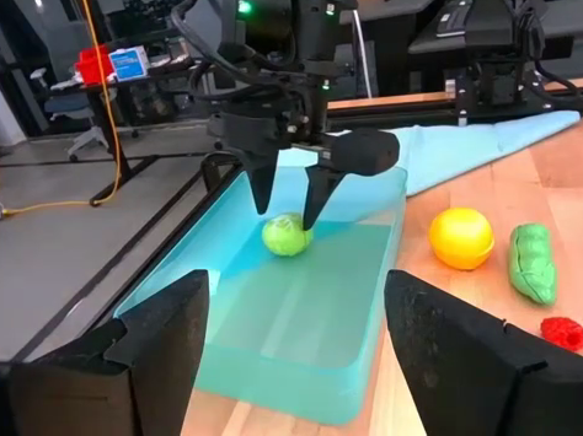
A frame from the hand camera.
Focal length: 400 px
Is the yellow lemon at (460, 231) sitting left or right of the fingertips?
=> right
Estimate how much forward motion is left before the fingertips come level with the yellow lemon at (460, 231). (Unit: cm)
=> 22.0 centimeters
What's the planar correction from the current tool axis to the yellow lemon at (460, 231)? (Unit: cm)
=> right by 15.8 centimeters / down by 7.1 centimeters
